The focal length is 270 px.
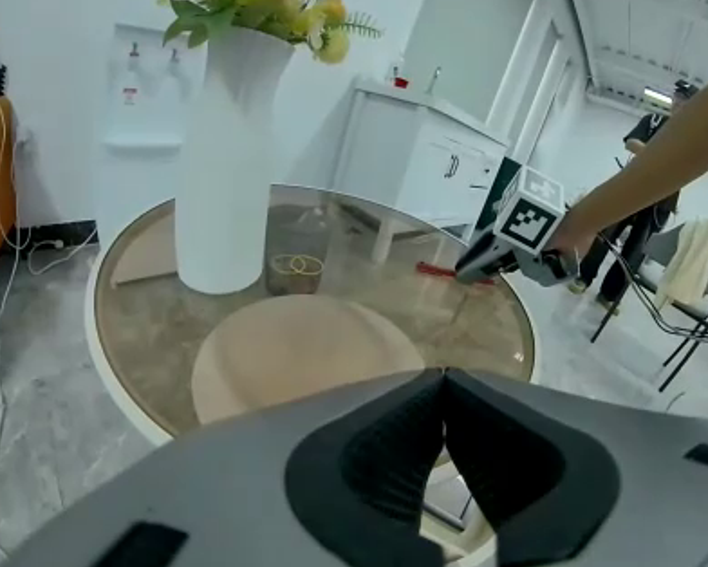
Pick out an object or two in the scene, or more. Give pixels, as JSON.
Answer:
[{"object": "red pen", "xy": [439, 271]}]

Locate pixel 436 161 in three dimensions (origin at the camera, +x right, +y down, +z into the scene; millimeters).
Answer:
(360, -564, 1129)

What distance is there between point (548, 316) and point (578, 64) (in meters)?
4.153

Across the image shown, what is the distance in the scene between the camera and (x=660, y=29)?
0.829m

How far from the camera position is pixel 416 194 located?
1187mm

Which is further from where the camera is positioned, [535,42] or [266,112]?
[535,42]

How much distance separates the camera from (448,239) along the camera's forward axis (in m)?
0.561

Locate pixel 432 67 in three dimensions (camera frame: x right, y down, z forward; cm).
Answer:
(43.6, -142.1, 139.1)

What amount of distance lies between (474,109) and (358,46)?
144.0 cm

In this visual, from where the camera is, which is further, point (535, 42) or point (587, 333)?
point (535, 42)

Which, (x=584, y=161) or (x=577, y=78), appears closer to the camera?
(x=577, y=78)

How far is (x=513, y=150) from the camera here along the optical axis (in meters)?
2.797

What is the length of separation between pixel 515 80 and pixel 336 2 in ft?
9.257

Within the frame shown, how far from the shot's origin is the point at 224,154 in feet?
0.685

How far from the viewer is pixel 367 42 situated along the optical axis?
1.012m

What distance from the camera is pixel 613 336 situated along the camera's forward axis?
1.109m

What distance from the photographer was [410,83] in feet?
4.582

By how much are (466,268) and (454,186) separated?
1150mm
